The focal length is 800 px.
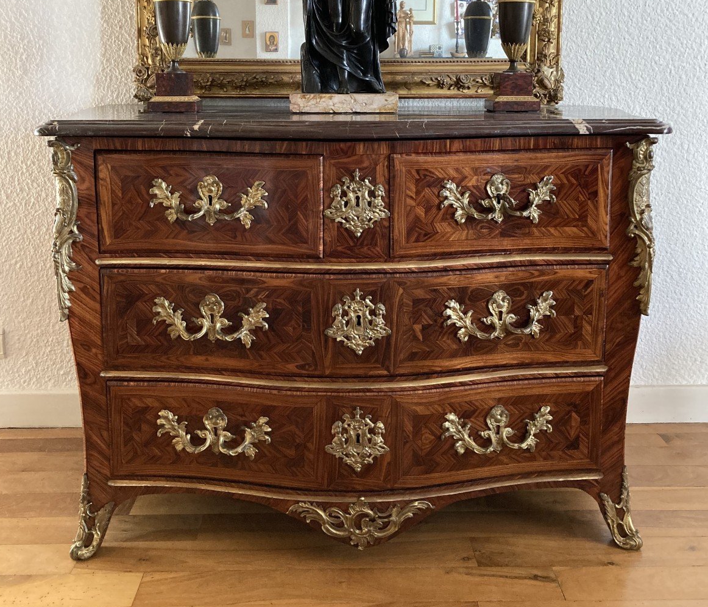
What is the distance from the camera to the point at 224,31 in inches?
90.1

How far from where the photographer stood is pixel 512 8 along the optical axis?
6.50 ft

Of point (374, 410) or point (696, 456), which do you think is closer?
point (374, 410)

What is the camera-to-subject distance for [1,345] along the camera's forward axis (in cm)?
262

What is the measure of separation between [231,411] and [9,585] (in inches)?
25.9

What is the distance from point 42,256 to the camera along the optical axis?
2554 mm

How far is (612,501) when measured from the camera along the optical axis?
77.7 inches

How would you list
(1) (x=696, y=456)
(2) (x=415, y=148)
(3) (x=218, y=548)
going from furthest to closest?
1. (1) (x=696, y=456)
2. (3) (x=218, y=548)
3. (2) (x=415, y=148)

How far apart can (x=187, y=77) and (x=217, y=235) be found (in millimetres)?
515

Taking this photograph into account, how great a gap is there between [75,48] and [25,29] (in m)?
0.15

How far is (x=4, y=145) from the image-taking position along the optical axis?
246cm

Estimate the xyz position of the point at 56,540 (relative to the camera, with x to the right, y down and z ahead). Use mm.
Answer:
(-756, 602, 2029)

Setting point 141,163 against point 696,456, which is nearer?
point 141,163

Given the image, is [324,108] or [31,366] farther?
[31,366]

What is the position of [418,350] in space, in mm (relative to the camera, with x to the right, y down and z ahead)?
(143, 104, 1770)

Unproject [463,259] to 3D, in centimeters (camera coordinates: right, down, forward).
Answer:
(24, -10, 175)

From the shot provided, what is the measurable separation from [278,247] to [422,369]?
419 millimetres

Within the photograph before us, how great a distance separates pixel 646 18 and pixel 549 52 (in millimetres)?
349

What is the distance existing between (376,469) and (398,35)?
1.24 metres

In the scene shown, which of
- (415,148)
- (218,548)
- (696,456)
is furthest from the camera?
(696,456)

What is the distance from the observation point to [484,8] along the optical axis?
2272 millimetres

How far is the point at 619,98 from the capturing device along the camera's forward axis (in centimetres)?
247

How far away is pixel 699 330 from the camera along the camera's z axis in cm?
267
